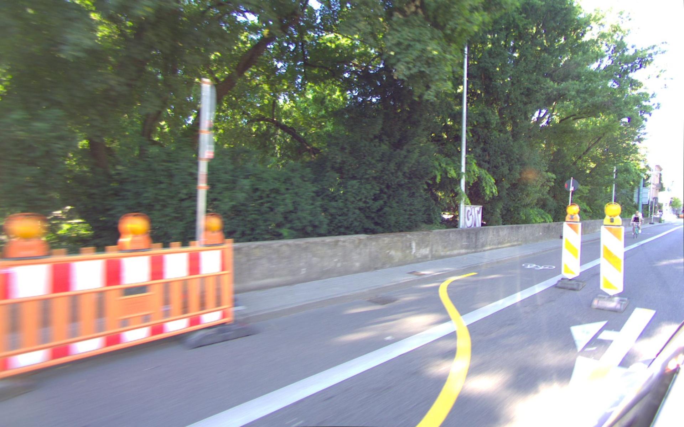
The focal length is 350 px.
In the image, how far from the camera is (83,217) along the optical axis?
21.2 feet

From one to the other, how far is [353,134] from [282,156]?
14637mm

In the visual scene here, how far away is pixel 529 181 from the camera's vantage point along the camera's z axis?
15833mm

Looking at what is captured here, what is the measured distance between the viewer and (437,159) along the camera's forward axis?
1177cm

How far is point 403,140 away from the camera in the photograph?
36.1 feet

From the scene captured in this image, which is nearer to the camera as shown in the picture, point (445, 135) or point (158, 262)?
point (158, 262)

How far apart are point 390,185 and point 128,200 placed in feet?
23.2

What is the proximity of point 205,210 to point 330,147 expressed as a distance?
3.80m

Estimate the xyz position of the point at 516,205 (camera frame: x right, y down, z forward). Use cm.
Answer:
(808, -17, 1601)

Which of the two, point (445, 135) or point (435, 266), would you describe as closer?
point (435, 266)

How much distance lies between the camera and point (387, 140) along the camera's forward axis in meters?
9.84

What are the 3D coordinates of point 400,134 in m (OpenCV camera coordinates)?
(1.98, -2.26, 11.05)

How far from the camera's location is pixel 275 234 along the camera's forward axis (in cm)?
760

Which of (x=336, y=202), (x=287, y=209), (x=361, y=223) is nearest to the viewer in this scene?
(x=287, y=209)

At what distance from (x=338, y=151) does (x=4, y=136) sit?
6375 millimetres

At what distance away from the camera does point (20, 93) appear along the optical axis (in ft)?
18.1

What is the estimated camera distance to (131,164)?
6467mm

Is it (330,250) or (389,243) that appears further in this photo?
(389,243)

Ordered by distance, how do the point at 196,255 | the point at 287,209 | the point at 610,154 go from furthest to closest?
the point at 610,154 → the point at 287,209 → the point at 196,255

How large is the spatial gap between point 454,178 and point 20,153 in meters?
12.3

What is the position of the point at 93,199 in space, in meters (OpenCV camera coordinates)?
(-4.28, -0.16, 6.22)

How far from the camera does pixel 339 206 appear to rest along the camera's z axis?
9.25m

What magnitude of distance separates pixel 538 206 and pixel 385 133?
1193 centimetres
